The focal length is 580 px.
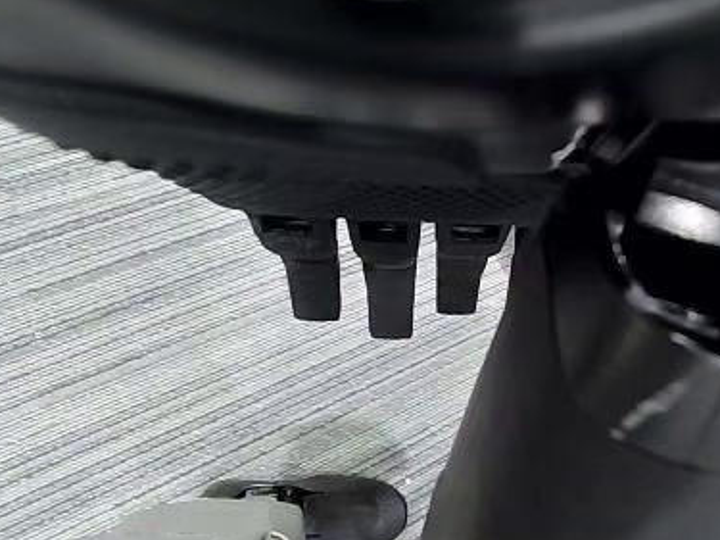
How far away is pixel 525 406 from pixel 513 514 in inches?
0.52

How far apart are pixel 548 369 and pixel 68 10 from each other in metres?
0.053

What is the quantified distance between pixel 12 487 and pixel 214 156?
23.76 inches

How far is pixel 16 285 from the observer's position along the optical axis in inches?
24.17

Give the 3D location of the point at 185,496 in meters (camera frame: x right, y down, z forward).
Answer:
(-0.160, 0.213, 0.568)

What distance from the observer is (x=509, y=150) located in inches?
2.23

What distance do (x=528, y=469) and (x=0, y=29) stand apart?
0.063 metres

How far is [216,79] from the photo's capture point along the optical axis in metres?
0.055

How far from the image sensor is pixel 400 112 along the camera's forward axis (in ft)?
0.178

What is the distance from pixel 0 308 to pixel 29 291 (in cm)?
2.7

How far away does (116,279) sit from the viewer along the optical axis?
62.5cm

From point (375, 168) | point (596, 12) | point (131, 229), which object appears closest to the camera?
point (596, 12)

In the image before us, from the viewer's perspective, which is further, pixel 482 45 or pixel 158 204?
pixel 158 204

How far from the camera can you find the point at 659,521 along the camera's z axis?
55 millimetres

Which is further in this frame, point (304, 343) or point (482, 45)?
point (304, 343)

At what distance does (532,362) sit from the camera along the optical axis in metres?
0.063

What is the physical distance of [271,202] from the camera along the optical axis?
9.2 centimetres

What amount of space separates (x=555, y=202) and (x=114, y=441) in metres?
0.593

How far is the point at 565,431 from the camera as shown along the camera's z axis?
0.058 m

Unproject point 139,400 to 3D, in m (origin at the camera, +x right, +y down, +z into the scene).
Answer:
(-0.205, 0.126, 0.592)

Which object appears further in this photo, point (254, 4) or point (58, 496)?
point (58, 496)

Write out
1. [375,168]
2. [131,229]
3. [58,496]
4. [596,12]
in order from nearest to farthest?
1. [596,12]
2. [375,168]
3. [58,496]
4. [131,229]

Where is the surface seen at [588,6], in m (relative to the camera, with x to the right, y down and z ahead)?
(0.017, -0.020, 0.043)
